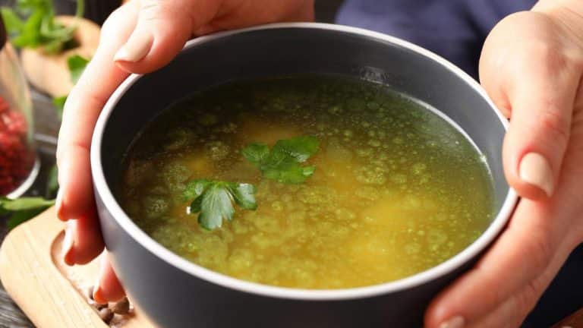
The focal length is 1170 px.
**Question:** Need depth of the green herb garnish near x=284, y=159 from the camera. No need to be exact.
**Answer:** 46 cm

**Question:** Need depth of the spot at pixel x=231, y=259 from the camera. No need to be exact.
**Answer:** 41 cm

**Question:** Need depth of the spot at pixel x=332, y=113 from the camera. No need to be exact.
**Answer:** 49 cm

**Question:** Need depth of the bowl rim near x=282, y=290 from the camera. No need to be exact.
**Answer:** 38 cm

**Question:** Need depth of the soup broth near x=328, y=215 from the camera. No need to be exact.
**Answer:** 43 cm

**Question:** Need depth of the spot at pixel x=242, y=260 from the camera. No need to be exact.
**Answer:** 42 cm

